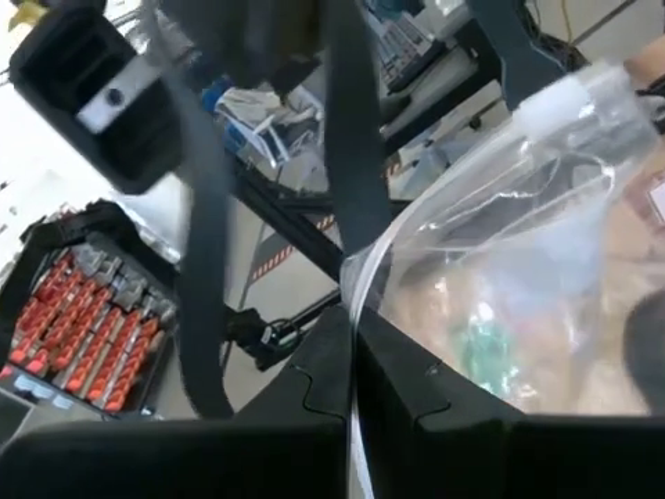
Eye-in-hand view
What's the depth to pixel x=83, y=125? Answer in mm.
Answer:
150 mm
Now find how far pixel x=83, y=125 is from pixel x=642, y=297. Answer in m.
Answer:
0.466 m
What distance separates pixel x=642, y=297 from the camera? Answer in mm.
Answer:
422 mm
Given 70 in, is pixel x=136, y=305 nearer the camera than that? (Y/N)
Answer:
N
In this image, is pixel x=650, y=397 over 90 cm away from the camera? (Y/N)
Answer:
N
